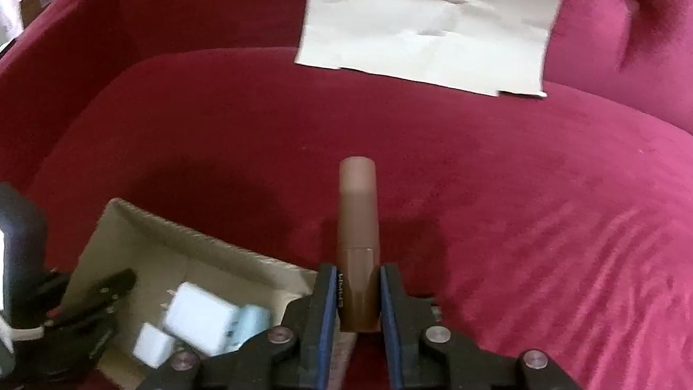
Q: To blur out the part of the box at column 198, row 246 for privacy, which half of the image should I blur, right or left?
A: left
Q: Does a leftward nudge carry the box at column 198, row 246 away from the centre or toward the centre of the image?
A: away from the centre
